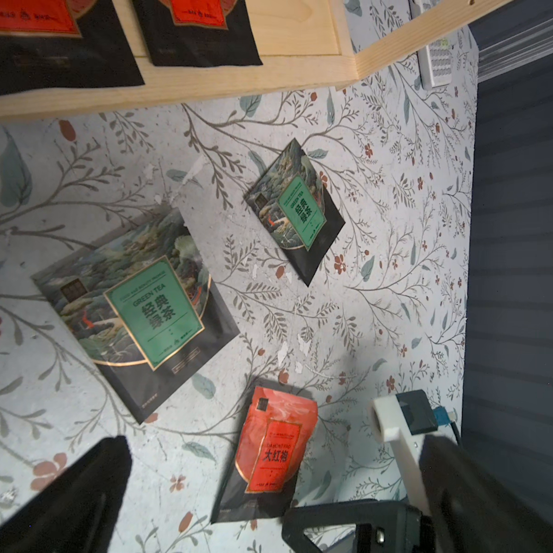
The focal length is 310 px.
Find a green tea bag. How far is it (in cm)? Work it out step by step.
Position in the image: (140, 306)
Edges: (101, 239), (197, 370)
Span in the image = sqrt((197 - 101)**2 + (370 - 239)**2) = 162 px
Actual span ~ 9.2 cm
Distance = focal length * actual span / span in the image = 310 * 9.2 / 162 = 17.6 cm
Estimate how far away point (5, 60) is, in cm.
11.8
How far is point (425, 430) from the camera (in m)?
0.24
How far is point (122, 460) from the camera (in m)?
0.09
